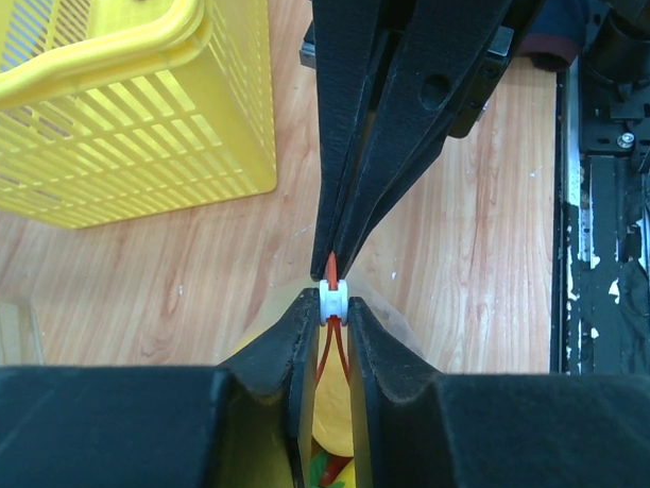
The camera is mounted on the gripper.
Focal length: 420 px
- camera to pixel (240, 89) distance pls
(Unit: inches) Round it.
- 13 in or so.
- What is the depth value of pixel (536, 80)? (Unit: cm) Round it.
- It's about 42 cm away.
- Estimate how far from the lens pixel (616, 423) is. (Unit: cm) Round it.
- It's roughly 3 cm from the lens.
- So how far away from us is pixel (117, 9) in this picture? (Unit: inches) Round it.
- It's 23 in away.
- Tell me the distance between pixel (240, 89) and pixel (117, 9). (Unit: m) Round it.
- It's about 0.41 m.
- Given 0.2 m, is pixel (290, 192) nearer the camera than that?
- No
